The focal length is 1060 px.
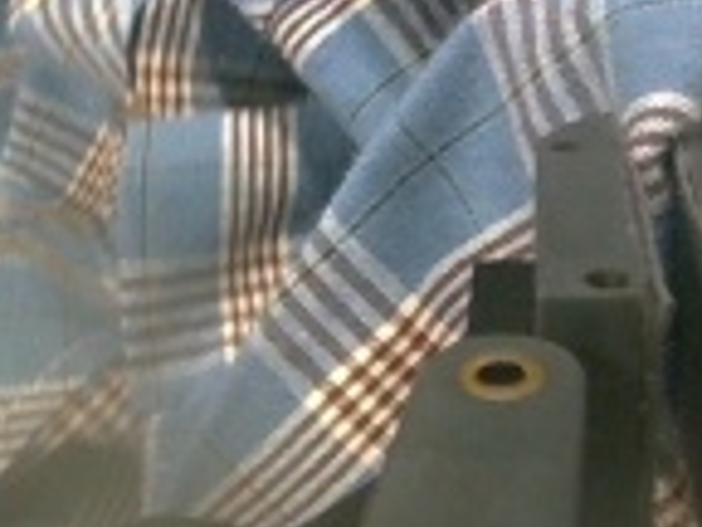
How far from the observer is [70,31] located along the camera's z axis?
0.612 feet

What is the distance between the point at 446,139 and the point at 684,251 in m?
0.041

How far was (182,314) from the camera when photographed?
17.3 cm

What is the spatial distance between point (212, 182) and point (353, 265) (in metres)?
0.045

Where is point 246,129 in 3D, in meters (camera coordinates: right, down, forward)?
(-0.015, -0.021, 0.166)

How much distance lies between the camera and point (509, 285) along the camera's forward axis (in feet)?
0.297

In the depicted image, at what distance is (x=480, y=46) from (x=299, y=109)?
2.11 inches

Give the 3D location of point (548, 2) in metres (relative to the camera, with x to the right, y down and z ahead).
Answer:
(0.022, -0.029, 0.113)

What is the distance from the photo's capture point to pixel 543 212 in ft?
0.285

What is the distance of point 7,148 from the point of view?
22.2 cm

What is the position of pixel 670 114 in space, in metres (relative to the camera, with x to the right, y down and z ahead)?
(0.032, -0.015, 0.101)

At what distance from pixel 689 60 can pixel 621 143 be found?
1.3 cm

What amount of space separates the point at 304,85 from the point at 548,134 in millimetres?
73

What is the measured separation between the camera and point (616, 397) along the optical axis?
76 millimetres

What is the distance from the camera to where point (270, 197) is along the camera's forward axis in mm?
168

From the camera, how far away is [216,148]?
167mm

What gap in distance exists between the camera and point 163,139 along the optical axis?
0.169 meters
